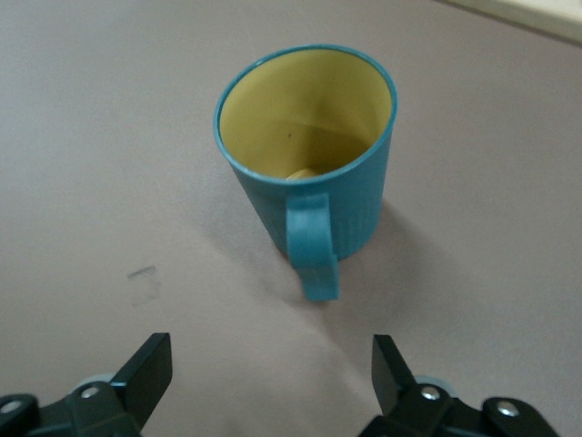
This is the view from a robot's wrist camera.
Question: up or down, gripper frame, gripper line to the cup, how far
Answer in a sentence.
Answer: In gripper coordinates, the vertical delta from the gripper's pointing axis to the cup is 11.9 cm up.

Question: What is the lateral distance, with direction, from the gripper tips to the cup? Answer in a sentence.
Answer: The side-to-side move that centers the gripper on the cup is 1.6 cm right.

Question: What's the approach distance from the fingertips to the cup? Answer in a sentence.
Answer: The gripper's remaining advance to be level with the cup is 6.0 cm.

